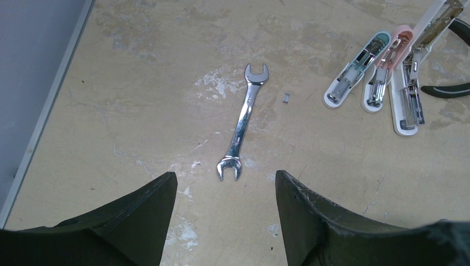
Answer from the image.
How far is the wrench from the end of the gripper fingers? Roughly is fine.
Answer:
17 cm
